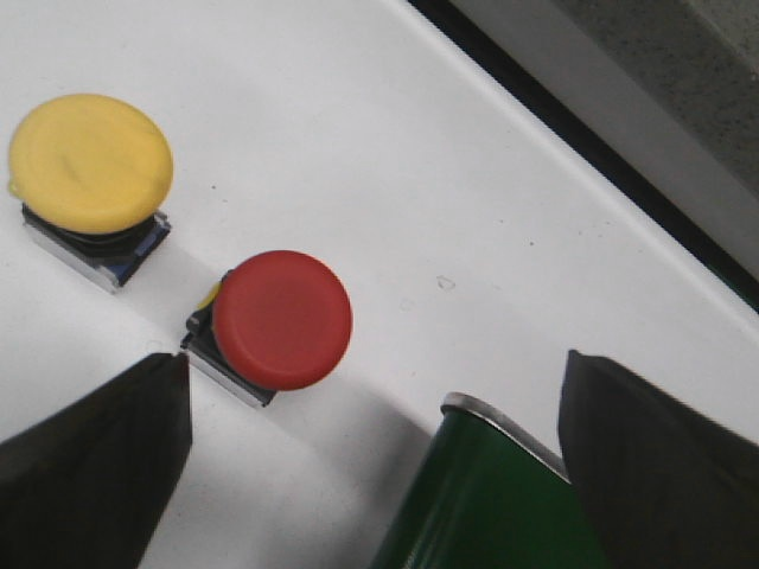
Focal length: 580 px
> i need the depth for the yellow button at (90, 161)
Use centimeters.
The yellow button at (90, 161) sits about 15.1 centimeters away.
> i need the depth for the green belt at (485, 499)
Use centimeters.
The green belt at (485, 499) sits about 17.4 centimeters away.
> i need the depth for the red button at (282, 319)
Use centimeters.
The red button at (282, 319) sits about 16.0 centimeters away.
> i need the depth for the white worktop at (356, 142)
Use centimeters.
The white worktop at (356, 142) sits about 27.3 centimeters away.
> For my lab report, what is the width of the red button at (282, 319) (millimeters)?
39 millimeters
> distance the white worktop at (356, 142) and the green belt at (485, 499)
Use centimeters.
Looks like 16.6 centimeters.
